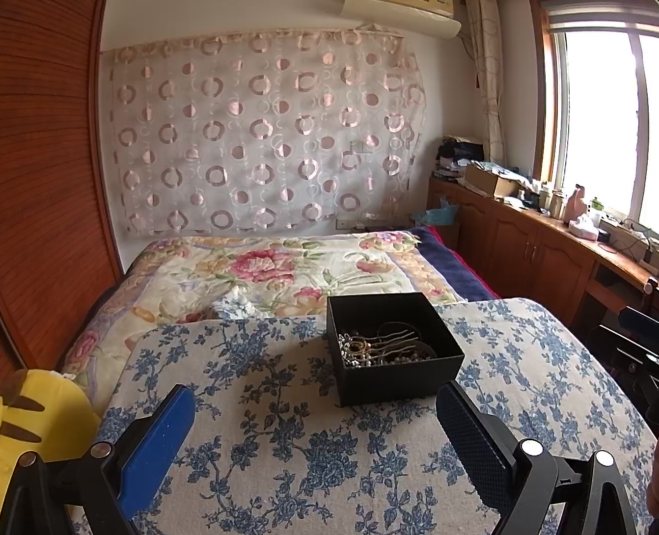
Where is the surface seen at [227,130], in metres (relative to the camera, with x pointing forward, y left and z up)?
(1.810, 0.671, 0.938)

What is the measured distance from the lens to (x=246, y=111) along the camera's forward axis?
1.787 metres

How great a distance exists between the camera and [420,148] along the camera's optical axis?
2139 mm

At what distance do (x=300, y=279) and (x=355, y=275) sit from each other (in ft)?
0.699

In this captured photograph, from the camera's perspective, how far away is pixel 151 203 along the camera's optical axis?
1.872m

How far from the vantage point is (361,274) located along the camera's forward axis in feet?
3.857

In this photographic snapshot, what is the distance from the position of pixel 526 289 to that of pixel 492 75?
60.73 inches

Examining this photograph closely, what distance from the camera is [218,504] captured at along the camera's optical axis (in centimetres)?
17.6

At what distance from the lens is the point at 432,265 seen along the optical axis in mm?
1290

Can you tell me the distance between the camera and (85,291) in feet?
2.734

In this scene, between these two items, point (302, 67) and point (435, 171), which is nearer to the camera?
point (302, 67)

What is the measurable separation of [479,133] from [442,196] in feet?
2.166

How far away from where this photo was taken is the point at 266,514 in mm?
174

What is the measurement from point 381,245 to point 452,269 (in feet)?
1.215

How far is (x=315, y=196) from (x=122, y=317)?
1.648 m

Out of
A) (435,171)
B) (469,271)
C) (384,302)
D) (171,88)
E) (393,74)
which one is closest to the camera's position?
(384,302)

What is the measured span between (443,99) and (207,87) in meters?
1.726

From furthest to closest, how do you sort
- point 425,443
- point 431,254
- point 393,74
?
point 393,74
point 431,254
point 425,443

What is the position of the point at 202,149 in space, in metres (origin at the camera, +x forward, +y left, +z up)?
(1.819, 0.848, 0.821)

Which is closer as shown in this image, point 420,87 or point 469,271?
point 469,271

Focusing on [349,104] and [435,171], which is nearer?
[349,104]

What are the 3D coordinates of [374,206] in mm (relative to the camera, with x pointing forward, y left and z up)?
(2245, -343, 462)

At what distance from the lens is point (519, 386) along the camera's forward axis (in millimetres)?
299
